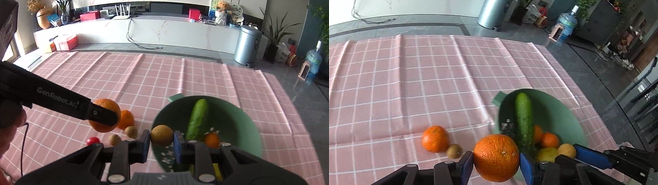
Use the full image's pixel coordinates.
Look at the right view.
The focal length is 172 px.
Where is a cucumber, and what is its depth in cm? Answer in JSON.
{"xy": [523, 119], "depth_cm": 30.4}
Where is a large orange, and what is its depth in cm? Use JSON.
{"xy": [496, 157], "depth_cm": 13.8}
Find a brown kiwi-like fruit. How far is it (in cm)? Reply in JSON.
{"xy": [454, 151], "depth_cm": 26.5}
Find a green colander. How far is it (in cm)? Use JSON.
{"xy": [570, 119], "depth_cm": 35.0}
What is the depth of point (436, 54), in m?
0.420
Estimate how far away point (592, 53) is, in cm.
260.9
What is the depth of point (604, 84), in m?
1.947
